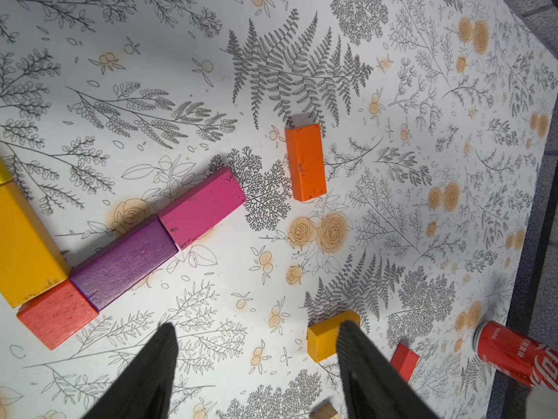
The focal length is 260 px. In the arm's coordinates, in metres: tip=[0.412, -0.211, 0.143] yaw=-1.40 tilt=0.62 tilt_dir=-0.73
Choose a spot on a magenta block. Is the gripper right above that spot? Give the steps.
Magenta block: pixel (196, 212)
Where the gripper would land: (180, 246)
Offset right in the picture ≈ 0.012 m
Offset up in the picture ≈ 0.021 m
Picture right, in the arm's axes = (cos(yaw), sin(yaw)) = (cos(-1.40), sin(-1.40)) = (0.170, -0.985)
Picture up, in the arm's axes = (-sin(yaw), cos(yaw)) = (0.985, 0.170)
Move = offset right · picture right + offset up · picture up = 0.012 · (0.170, -0.985) + 0.021 · (0.985, 0.170) = (0.023, -0.008) m
Goal = tip + move = (0.412, -0.211) + (0.023, -0.008) = (0.435, -0.219) m
Distance to move = √(0.023² + (-0.008)²) = 0.024 m
Lined up (within 0.02 m)? 0.024 ≥ 0.02, so no
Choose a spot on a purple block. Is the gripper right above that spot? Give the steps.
Purple block: pixel (139, 251)
Where the gripper would land: (180, 246)
Offset right in the picture ≈ -0.027 m
Offset up in the picture ≈ 0.001 m
Picture right, in the arm's axes = (cos(yaw), sin(yaw)) = (cos(-1.40), sin(-1.40)) = (0.170, -0.985)
Picture up, in the arm's axes = (-sin(yaw), cos(yaw)) = (0.985, 0.170)
Move = offset right · picture right + offset up · picture up = -0.027 · (0.170, -0.985) + 0.001 · (0.985, 0.170) = (-0.004, 0.027) m
Goal = tip + move = (0.412, -0.211) + (-0.004, 0.027) = (0.408, -0.184) m
Distance to move = √((-0.004)² + 0.027²) = 0.027 m
Lined up (within 0.02 m)? 0.027 ≥ 0.02, so no
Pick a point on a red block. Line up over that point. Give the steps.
Red block: pixel (55, 315)
Where the gripper would land: (180, 246)
Offset right in the picture ≈ -0.074 m
Offset up in the picture ≈ -0.029 m
Picture right, in the arm's axes = (cos(yaw), sin(yaw)) = (cos(-1.40), sin(-1.40)) = (0.170, -0.985)
Picture up, in the arm's axes = (-sin(yaw), cos(yaw)) = (0.985, 0.170)
Move = offset right · picture right + offset up · picture up = -0.074 · (0.170, -0.985) + (-0.029) · (0.985, 0.170) = (-0.041, 0.068) m
Goal = tip + move = (0.412, -0.211) + (-0.041, 0.068) = (0.371, -0.143) m
Distance to move = √((-0.041)² + 0.068²) = 0.079 m
Lined up already (within 0.02 m)? 0.079 ≥ 0.02, so no
